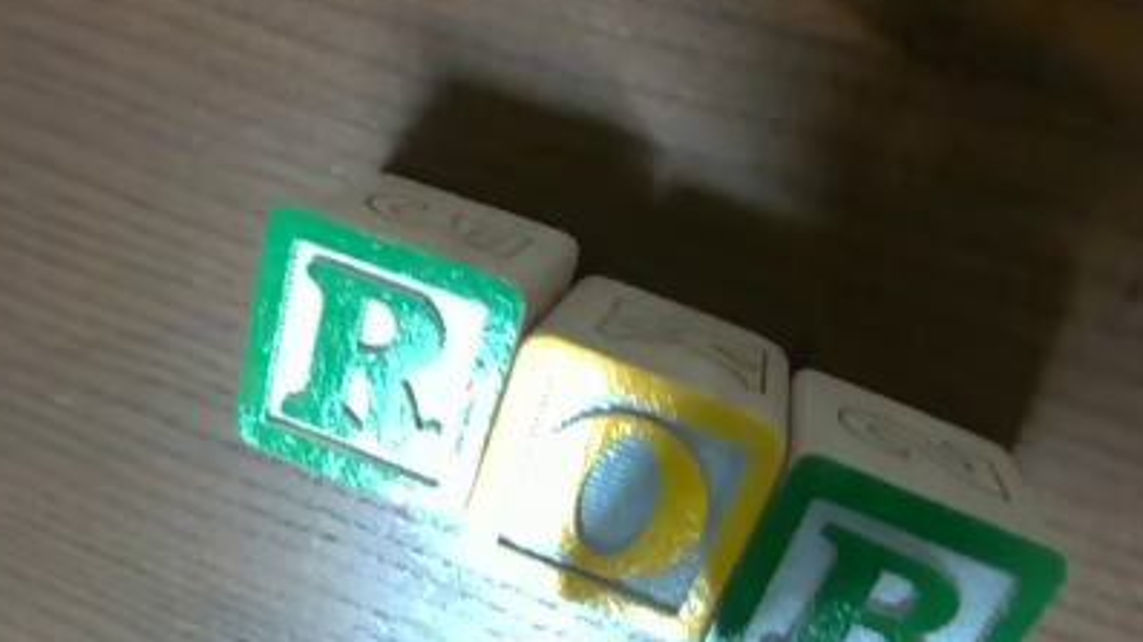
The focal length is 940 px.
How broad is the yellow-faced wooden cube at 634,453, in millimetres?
About 30 mm across.

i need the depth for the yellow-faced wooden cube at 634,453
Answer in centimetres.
About 10.0 cm.

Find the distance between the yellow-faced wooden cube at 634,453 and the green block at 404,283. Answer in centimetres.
About 3.1 cm apart.

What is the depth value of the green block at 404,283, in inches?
Close to 3.9 in.

